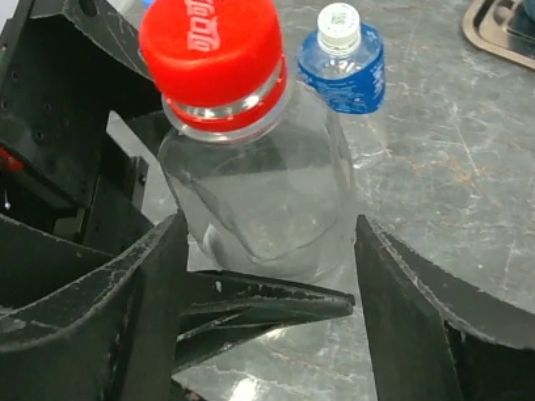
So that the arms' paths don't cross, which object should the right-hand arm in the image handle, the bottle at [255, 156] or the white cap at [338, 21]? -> the white cap
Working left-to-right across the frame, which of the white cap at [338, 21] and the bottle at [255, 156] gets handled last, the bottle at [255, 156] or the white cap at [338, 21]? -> the white cap
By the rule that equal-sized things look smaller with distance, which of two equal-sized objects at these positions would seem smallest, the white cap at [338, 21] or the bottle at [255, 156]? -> the white cap
